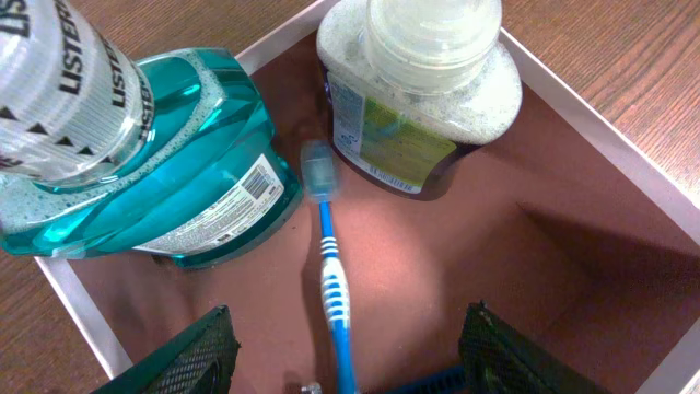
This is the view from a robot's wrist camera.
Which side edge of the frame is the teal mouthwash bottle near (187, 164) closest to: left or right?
left
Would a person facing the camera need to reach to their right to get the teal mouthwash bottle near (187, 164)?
yes
